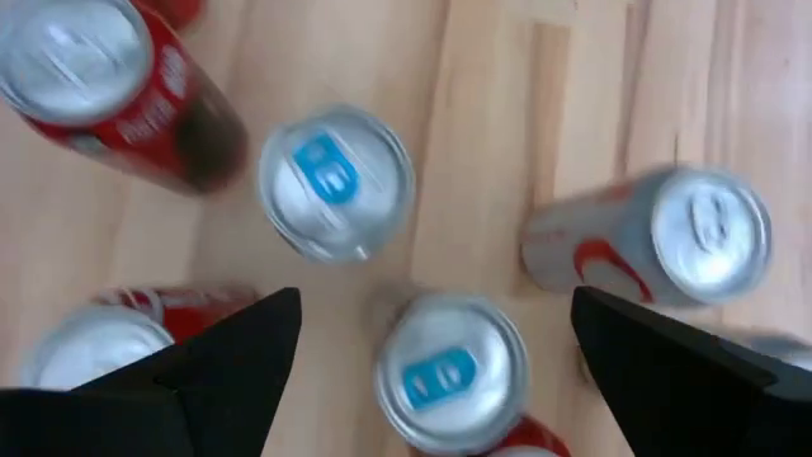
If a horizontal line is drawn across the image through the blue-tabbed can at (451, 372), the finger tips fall above it.
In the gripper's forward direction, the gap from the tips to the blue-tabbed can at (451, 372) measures 1.5cm.
